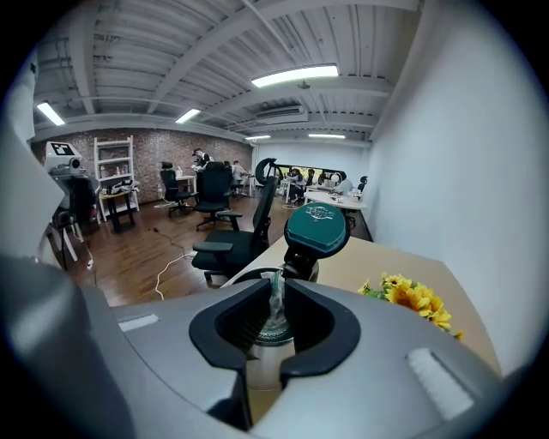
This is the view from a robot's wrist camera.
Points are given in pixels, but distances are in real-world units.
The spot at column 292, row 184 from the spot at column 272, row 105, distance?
about 8.9 feet
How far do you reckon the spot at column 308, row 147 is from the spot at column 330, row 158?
about 3.4 feet
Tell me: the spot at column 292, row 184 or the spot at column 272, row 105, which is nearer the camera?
the spot at column 272, row 105
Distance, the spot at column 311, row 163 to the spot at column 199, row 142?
about 15.3 feet
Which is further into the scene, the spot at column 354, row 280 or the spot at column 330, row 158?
the spot at column 330, row 158
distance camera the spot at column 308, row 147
about 16.0 feet
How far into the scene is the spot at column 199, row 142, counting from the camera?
about 14.1 feet
